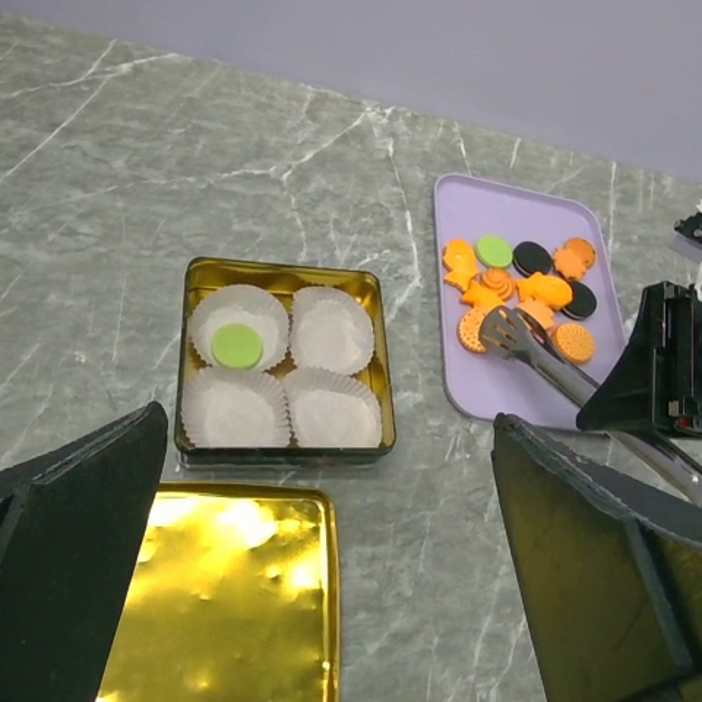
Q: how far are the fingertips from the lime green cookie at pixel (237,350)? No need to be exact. The fingertips are 35 centimetres from the lime green cookie at pixel (237,350).
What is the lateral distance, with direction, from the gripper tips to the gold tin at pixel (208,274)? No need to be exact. 12 centimetres to the left, approximately.
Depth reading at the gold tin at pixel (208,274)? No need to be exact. Maybe 49 centimetres.
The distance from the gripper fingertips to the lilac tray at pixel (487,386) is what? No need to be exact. Looks like 44 centimetres.
